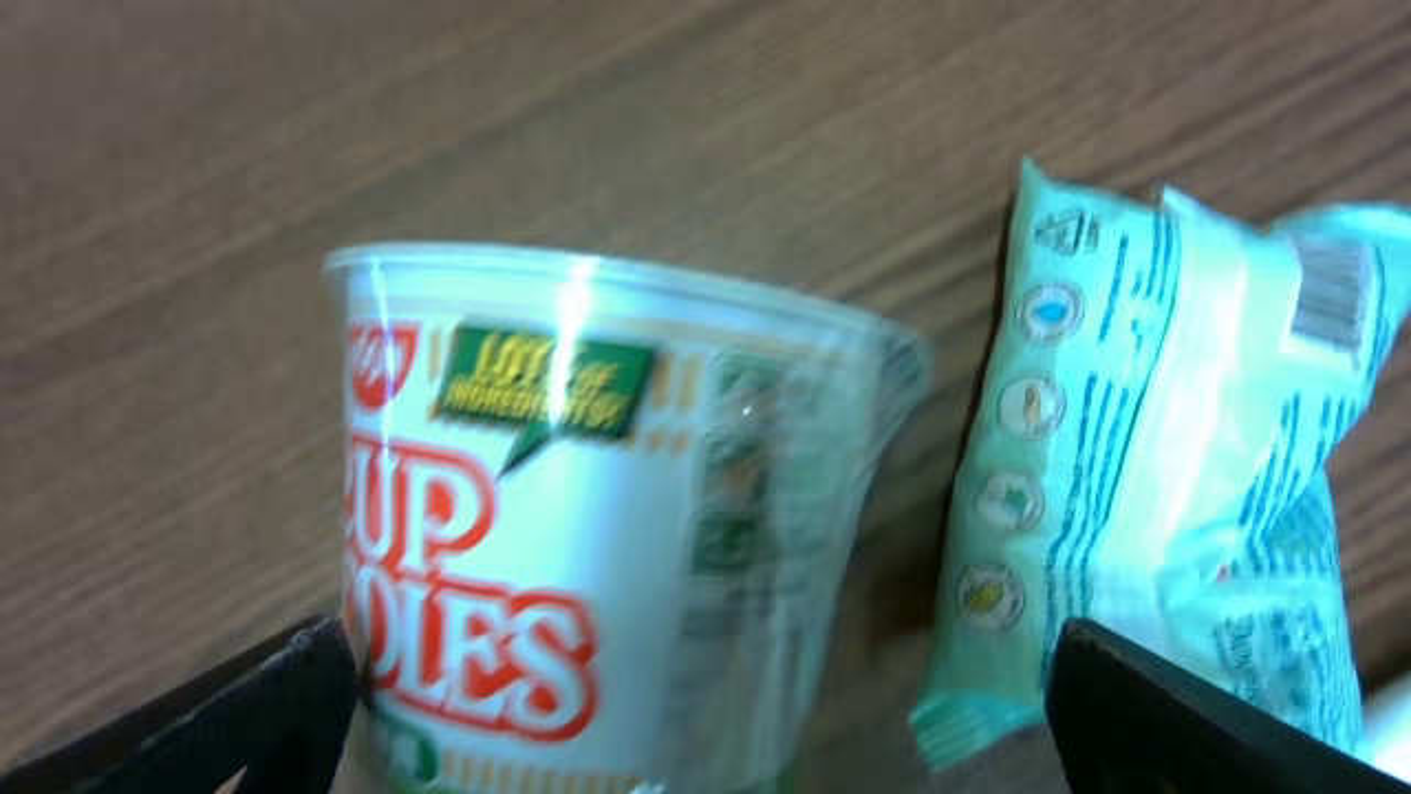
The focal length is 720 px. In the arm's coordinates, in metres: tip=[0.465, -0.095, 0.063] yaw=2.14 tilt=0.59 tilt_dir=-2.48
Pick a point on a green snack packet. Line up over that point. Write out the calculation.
Green snack packet: pixel (1193, 345)
Spot straight below the gripper: (697, 656)
Gap right in the picture ≈ 0.086 m
Gap up in the picture ≈ 0.048 m
Picture right, in the arm's axes = (cos(yaw), sin(yaw)) = (cos(2.14), sin(2.14)) = (-0.539, 0.842)
Picture up, in the arm's axes = (-sin(yaw), cos(yaw)) = (-0.842, -0.539)
Move = gap right × picture right + gap up × picture up = 0.086 × (-0.539, 0.842) + 0.048 × (-0.842, -0.539) = (-0.087, 0.047) m
Goal = tip + move = (0.465, -0.095) + (-0.087, 0.047) = (0.378, -0.048) m
Length of the move = √((-0.087)² + 0.047²) = 0.099 m
Lined up before the move (within 0.02 m)? 0.099 ≥ 0.02, so no
